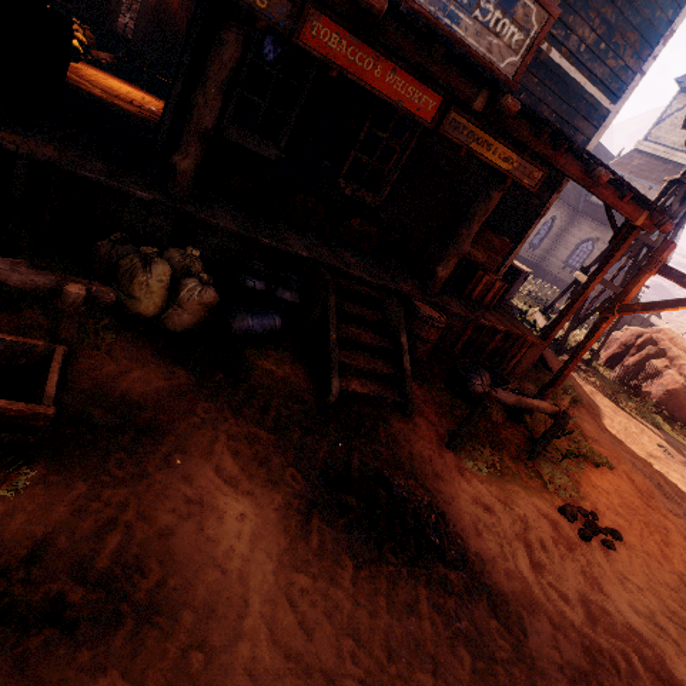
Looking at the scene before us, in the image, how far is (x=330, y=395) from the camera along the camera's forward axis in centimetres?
505

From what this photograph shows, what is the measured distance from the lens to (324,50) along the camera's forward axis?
4.66 metres

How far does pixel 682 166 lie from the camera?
27.1 metres

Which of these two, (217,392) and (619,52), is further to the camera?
(619,52)

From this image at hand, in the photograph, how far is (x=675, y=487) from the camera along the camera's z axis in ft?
28.7

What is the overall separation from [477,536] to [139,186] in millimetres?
5054

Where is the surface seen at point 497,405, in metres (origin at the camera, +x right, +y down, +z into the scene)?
(2.45, 1.01, 7.47)

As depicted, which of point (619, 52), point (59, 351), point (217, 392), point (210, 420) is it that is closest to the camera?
point (59, 351)

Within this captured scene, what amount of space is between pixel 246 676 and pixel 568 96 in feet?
31.2

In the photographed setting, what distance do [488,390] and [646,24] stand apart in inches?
289

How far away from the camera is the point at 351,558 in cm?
346

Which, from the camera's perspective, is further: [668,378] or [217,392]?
[668,378]

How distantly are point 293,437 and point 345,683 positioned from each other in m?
2.03

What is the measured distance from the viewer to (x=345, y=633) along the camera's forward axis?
293 centimetres

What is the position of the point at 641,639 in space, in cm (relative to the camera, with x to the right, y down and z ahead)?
(278, 279, 442)

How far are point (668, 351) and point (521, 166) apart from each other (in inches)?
438

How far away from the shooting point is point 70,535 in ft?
8.37

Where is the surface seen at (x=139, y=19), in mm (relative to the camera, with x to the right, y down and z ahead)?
(-5260, -8297, 11468)

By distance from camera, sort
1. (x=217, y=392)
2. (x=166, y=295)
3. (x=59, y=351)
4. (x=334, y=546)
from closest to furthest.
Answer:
(x=59, y=351)
(x=334, y=546)
(x=217, y=392)
(x=166, y=295)

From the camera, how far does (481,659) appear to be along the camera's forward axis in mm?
3288

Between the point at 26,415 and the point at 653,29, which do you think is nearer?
the point at 26,415

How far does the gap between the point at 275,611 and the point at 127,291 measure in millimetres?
3221

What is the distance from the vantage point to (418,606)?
134 inches
